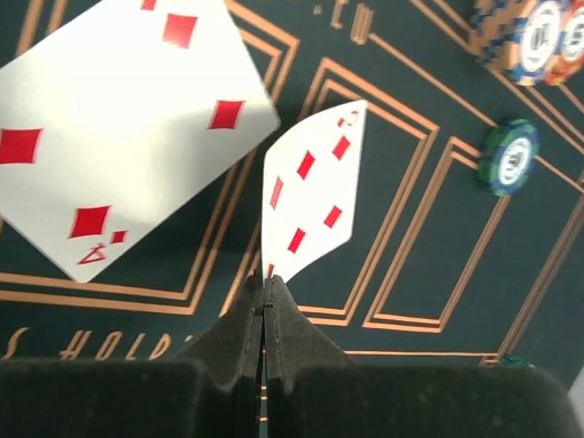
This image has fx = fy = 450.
[request] What distance is pixel (564, 161) from the camera at?
Options: 30 centimetres | 18 centimetres
[reply] 30 centimetres
[request] Estimate the camera's range to pixel (504, 336).
Options: 18 centimetres | 36 centimetres | 70 centimetres | 137 centimetres
[reply] 36 centimetres
[request] I'd like to know the distance between pixel (504, 336) and pixel (346, 98).
Options: 16 centimetres | 27 centimetres
[reply] 27 centimetres
[request] What's the depth to pixel (567, 199)?
Options: 17 centimetres | 33 centimetres
[reply] 33 centimetres
[request] What's the depth of pixel (346, 98) in this frame?
Options: 31 centimetres | 18 centimetres
[reply] 18 centimetres
